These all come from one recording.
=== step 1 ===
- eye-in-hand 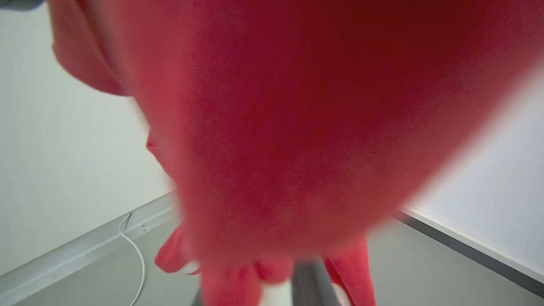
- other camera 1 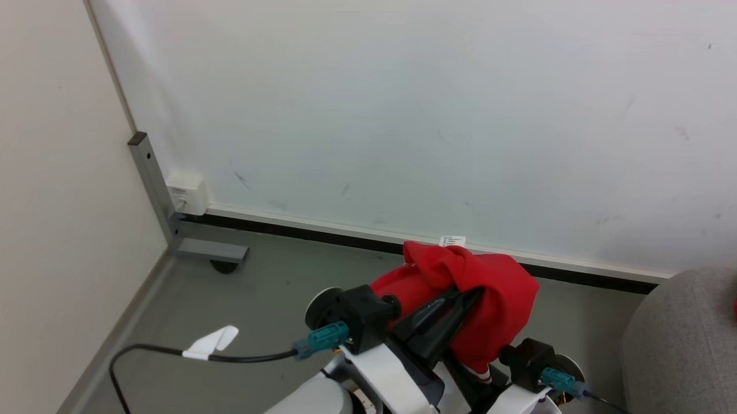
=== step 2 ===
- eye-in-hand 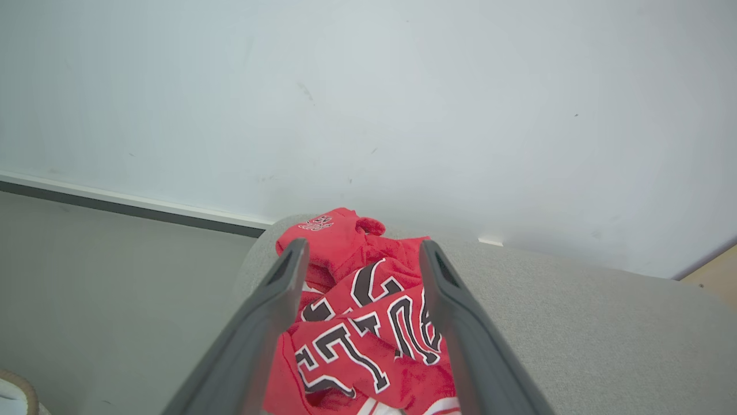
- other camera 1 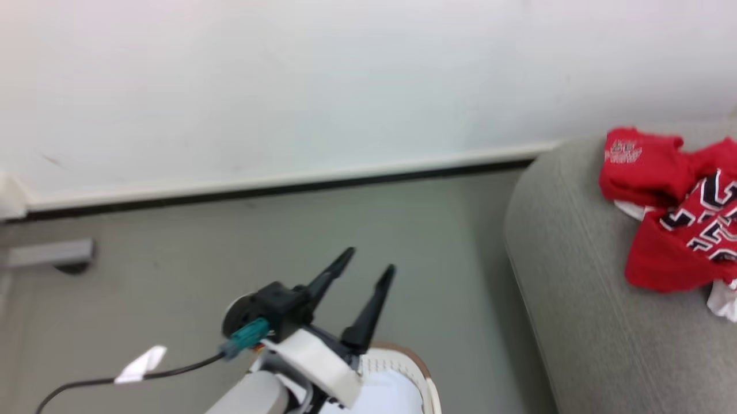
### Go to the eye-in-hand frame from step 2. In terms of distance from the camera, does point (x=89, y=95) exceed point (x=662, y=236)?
No

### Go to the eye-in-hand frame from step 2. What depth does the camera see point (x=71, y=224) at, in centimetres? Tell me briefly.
Roughly 68.6 centimetres from the viewpoint.

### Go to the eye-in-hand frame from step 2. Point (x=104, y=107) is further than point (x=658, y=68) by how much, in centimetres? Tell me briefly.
That's about 11.2 centimetres.

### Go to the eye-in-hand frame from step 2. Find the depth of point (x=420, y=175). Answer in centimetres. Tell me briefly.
Estimated at 57.7 centimetres.

